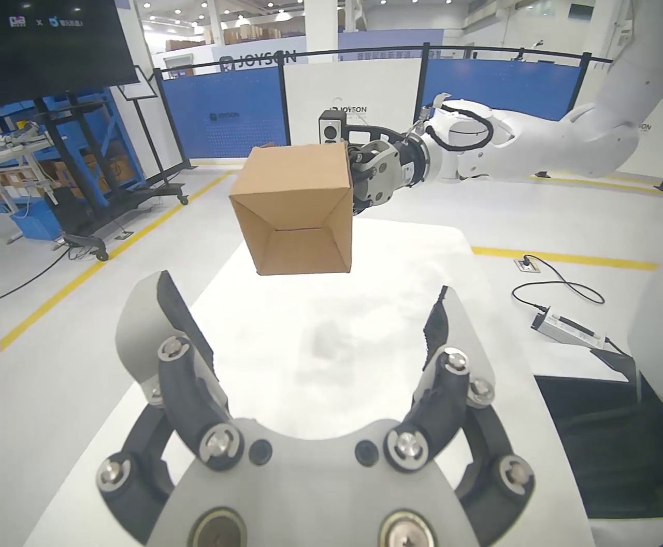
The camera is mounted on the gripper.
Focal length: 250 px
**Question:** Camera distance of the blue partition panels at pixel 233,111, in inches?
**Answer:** 110.9 inches

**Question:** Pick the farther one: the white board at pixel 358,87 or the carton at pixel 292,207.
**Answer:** the white board

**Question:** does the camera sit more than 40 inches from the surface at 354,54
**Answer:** yep

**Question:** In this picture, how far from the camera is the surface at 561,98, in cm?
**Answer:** 213.5 centimeters

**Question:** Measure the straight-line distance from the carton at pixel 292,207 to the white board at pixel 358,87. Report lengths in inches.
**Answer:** 117.9 inches

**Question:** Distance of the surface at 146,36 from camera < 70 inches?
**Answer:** nope

